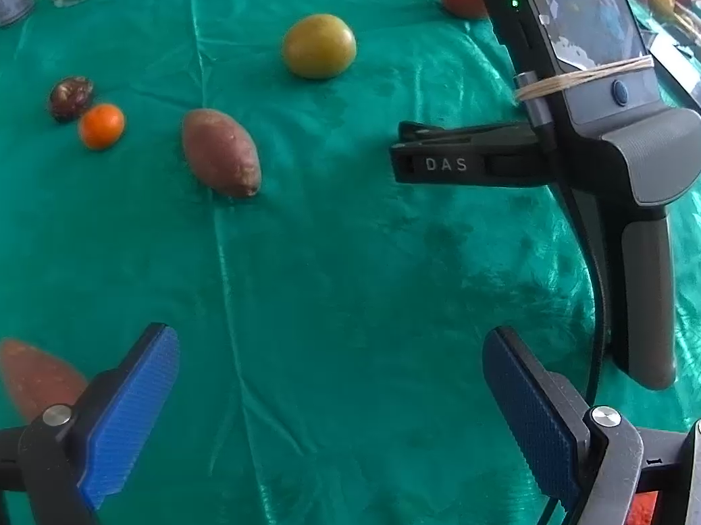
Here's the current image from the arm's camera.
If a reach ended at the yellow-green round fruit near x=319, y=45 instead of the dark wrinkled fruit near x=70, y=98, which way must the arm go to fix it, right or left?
Left.
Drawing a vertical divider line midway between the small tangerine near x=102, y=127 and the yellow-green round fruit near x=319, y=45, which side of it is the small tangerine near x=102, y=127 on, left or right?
Left.
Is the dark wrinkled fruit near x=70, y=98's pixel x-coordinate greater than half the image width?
No.
